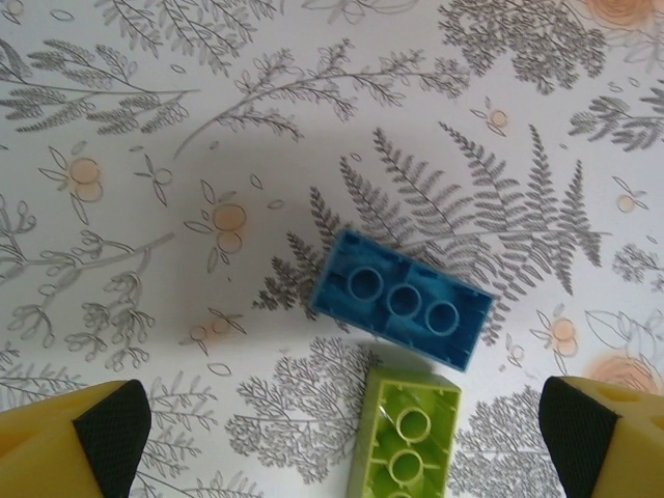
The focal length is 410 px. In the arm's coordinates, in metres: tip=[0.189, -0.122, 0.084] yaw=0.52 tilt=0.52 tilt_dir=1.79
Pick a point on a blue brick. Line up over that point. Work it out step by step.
Blue brick: at (403, 299)
Spot straight below the gripper: (312, 341)
Offset right in the picture ≈ 0.032 m
Offset up in the picture ≈ 0.017 m
Picture right, in the arm's axes = (cos(yaw), sin(yaw)) = (cos(0.52), sin(0.52)) = (0.868, 0.497)
Picture up, in the arm's axes = (-sin(yaw), cos(yaw)) = (-0.497, 0.868)
Move = offset right · picture right + offset up · picture up = 0.032 · (0.868, 0.497) + 0.017 · (-0.497, 0.868) = (0.019, 0.031) m
Goal = tip + move = (0.189, -0.122) + (0.019, 0.031) = (0.208, -0.091) m
Length of the move = √(0.019² + 0.031²) = 0.036 m
Already lined up (within 0.02 m)? 0.036 ≥ 0.02, so no
